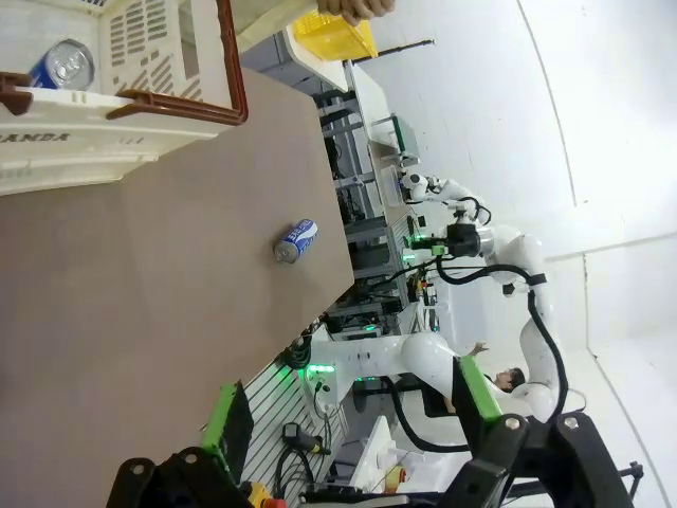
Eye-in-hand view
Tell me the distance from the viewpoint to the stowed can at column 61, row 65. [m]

0.21 meters

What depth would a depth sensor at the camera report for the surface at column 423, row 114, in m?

4.27 meters

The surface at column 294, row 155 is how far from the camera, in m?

0.93 meters

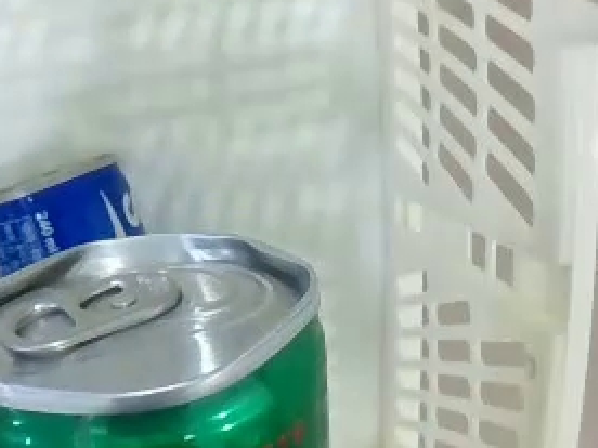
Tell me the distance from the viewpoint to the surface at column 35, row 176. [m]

0.27 meters

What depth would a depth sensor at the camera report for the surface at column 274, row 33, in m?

0.28 meters

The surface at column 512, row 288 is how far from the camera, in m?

0.19 meters

